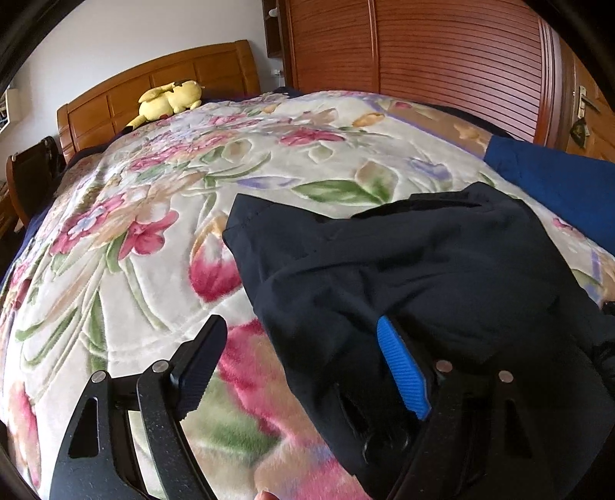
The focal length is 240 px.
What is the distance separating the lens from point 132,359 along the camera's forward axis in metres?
0.14

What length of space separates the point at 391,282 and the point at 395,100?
613mm

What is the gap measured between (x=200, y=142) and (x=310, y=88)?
0.83 meters

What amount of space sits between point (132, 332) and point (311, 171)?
29.7 cm

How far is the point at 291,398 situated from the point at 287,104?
88.9 centimetres

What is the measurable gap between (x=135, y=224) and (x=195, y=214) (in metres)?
0.11

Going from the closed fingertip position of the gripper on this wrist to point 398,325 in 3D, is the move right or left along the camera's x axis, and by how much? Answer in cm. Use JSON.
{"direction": "right", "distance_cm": 4.5}

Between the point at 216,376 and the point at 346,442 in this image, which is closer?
the point at 346,442

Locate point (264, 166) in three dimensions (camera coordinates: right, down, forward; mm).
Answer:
(-59, -148, 358)

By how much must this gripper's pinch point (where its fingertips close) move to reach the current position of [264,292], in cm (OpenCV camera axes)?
(-2.3, -1.4, 1.7)

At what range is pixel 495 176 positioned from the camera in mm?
295

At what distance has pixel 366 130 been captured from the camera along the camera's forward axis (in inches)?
18.46

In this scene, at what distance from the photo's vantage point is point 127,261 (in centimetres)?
22.4

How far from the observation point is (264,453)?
9.9 centimetres

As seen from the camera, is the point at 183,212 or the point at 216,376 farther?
the point at 183,212

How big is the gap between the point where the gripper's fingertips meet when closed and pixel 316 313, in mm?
10

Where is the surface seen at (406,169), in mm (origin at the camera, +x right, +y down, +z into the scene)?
(155, -132, 311)

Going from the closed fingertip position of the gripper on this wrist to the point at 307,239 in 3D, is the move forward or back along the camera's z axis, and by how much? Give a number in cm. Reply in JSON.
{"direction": "forward", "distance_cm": 3.5}

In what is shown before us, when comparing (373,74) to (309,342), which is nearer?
(309,342)

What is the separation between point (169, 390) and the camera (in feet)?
0.20

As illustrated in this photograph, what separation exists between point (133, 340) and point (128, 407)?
4.85 inches

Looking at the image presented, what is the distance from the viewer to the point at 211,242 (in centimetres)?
23.0

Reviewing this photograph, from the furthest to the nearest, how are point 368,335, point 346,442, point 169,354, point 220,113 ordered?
point 220,113 → point 169,354 → point 368,335 → point 346,442

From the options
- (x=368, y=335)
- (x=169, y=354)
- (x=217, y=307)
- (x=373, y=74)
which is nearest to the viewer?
(x=368, y=335)

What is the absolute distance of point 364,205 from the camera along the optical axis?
0.25m

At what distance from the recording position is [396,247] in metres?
0.14

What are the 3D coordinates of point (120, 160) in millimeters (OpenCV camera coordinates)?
(-713, -389, 677)
